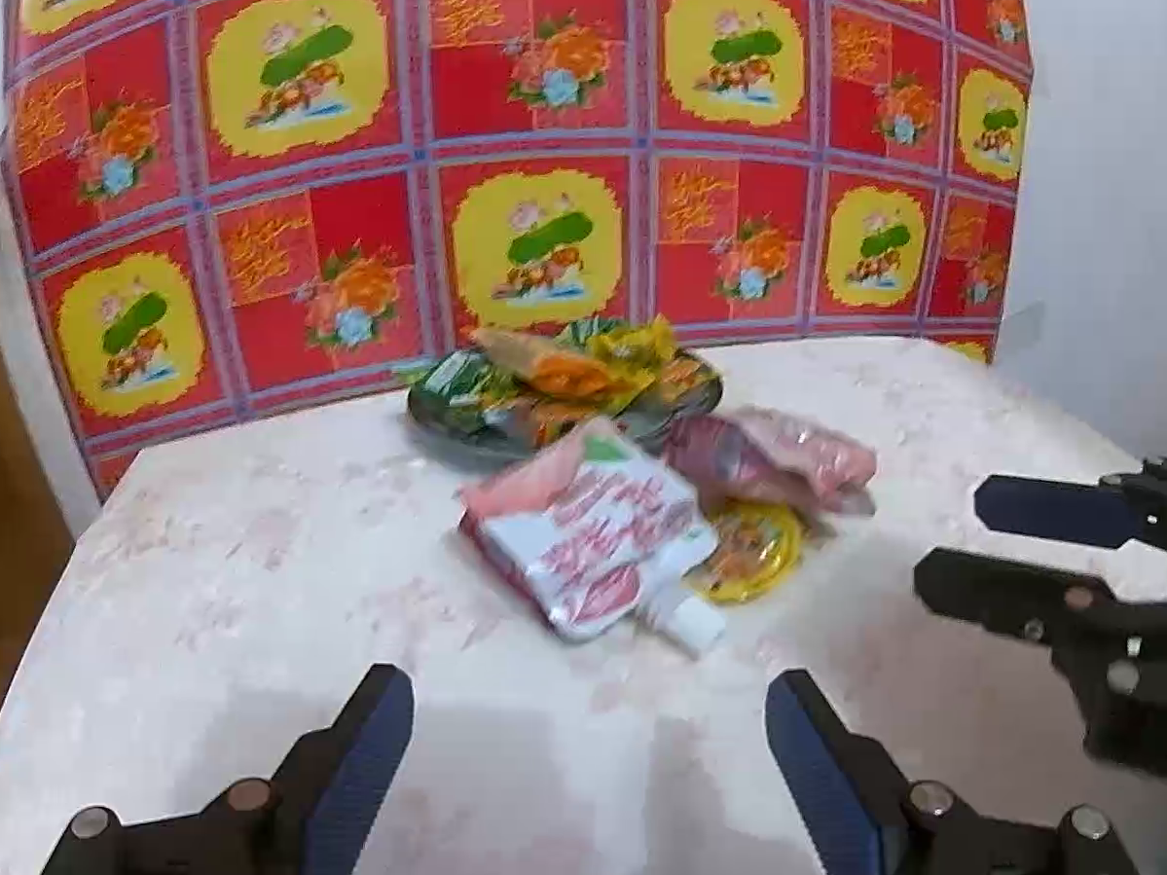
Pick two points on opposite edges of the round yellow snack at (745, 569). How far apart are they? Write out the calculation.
True span ≈ 3.8 cm
Edge pixels: (734, 605), (768, 504)
Apparent span = sqrt((768 - 734)^2 + (605 - 504)^2) = 107 px
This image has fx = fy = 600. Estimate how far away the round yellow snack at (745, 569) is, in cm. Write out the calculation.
Depth = focal length * true span / apparent span = 600 * 3.8 / 107 = 21.3 cm
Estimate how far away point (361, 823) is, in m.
0.083
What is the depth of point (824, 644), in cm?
18.6
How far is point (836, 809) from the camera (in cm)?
7.7
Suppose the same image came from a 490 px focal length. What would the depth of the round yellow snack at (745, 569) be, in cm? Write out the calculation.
Depth = focal length * true span / apparent span = 490 * 3.8 / 107 = 17.4 cm
